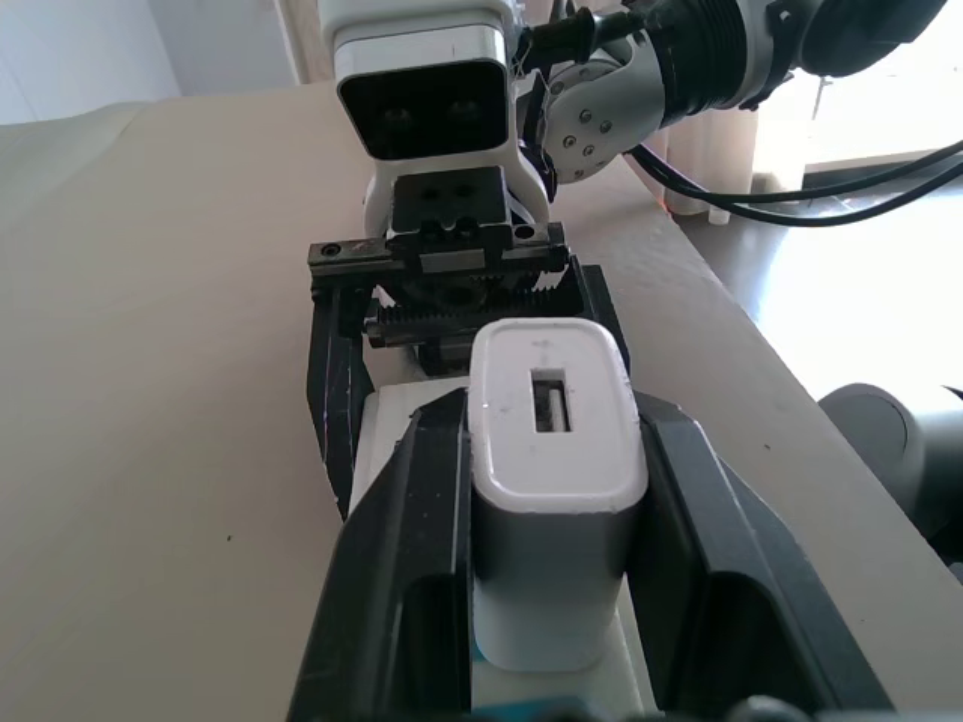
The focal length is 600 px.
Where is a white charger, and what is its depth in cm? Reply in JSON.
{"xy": [549, 497], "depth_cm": 7.1}
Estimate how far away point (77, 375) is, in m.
0.245
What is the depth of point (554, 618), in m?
0.086
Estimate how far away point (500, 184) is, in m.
0.176
